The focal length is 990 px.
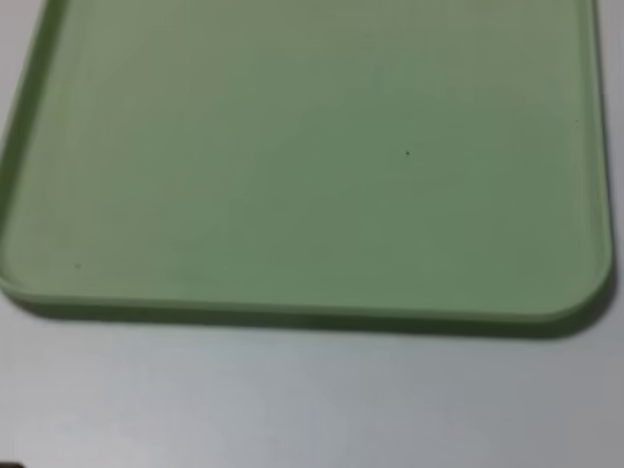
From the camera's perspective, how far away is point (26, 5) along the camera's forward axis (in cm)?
49.5

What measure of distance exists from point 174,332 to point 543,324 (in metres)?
0.145

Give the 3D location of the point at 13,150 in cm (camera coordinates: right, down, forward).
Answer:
(-12.8, -3.6, 43.8)

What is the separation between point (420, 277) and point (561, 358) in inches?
2.52

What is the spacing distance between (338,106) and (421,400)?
14.8 centimetres

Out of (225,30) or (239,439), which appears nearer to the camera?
(239,439)

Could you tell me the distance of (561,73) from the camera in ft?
1.487

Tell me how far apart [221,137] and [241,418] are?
0.134m

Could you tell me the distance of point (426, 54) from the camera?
1.521ft

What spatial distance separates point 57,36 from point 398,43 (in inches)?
6.35

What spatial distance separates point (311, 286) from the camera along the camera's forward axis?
15.61 inches

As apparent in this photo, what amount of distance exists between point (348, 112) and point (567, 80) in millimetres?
102

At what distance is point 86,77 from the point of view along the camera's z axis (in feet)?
1.527

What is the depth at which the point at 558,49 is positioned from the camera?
0.461 metres

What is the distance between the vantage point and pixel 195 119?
449mm

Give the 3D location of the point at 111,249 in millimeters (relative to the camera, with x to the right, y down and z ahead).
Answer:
(-82, 6, 412)

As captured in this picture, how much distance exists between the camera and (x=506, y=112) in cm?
44.2

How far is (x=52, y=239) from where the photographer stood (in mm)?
416

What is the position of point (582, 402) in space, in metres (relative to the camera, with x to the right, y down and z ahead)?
(0.101, 0.063, 0.365)

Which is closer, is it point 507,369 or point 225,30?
point 507,369
